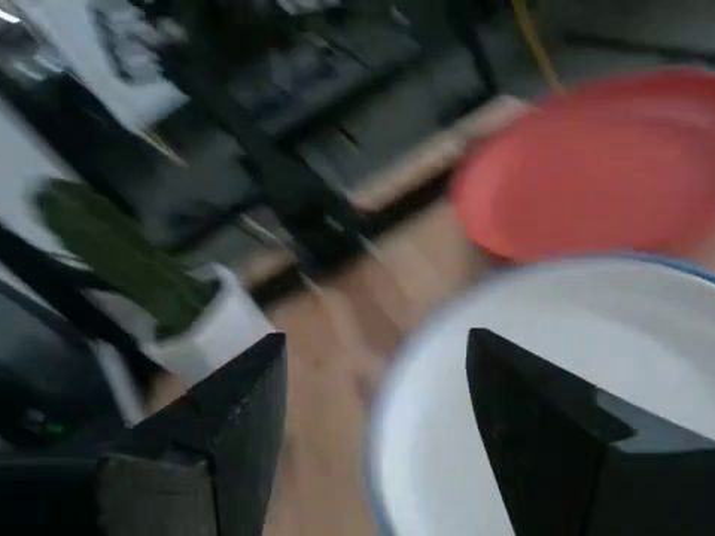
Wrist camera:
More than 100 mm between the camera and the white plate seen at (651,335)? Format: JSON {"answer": true}
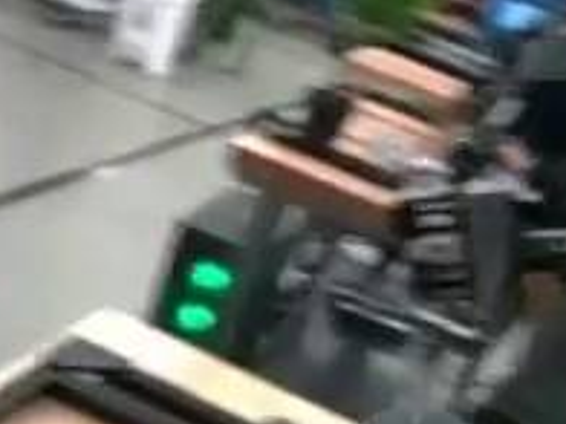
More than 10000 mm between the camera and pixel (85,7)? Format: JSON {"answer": false}
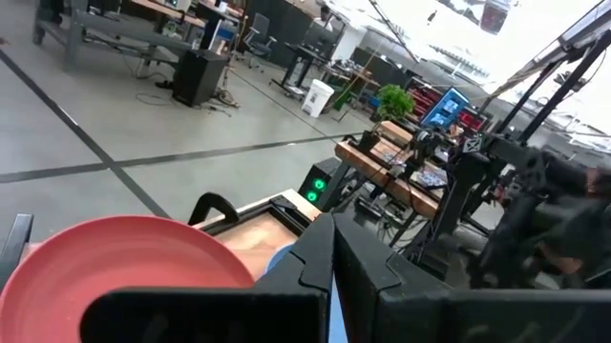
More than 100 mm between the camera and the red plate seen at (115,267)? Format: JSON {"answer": true}
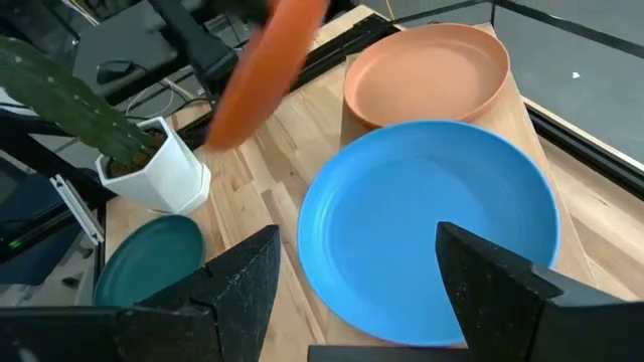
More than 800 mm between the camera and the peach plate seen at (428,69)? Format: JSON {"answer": false}
